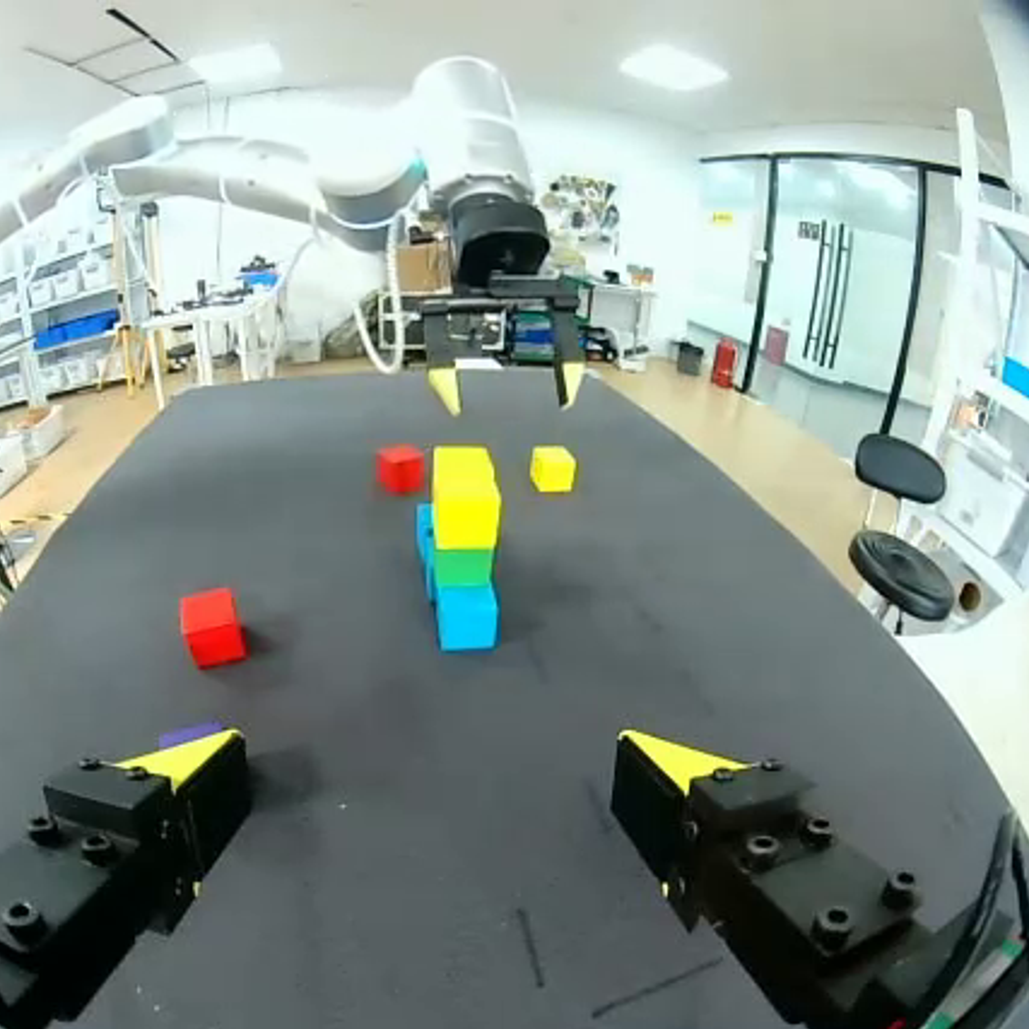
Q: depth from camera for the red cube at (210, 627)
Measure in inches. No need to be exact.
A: 10 inches, roughly.
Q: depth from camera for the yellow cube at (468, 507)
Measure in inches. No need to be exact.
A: 10 inches, roughly.
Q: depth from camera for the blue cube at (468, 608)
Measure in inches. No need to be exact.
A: 11 inches, roughly.
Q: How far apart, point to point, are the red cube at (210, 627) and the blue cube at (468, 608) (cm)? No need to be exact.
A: approx 14 centimetres
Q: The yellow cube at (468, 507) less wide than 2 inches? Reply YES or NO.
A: YES.
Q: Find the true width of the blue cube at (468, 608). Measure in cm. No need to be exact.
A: Maybe 3 centimetres.
